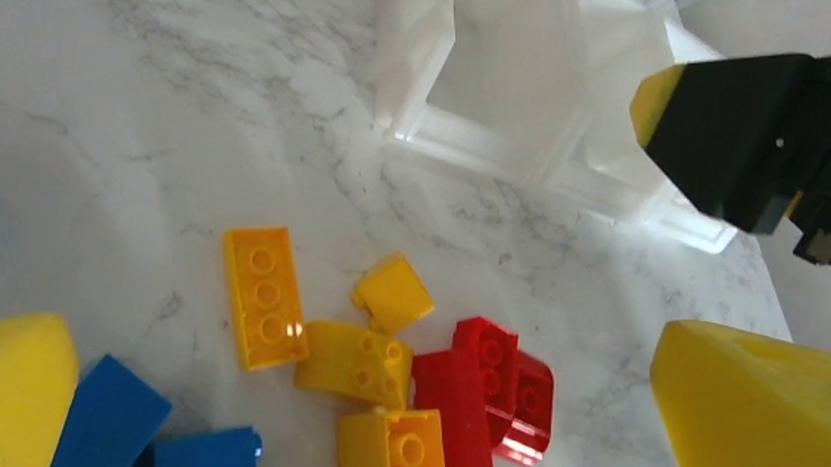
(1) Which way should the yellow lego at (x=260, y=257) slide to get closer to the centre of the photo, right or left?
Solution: right
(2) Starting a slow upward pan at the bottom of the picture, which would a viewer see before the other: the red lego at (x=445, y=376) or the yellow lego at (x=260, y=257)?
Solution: the red lego
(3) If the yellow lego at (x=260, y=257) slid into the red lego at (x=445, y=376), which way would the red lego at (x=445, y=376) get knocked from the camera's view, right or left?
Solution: right
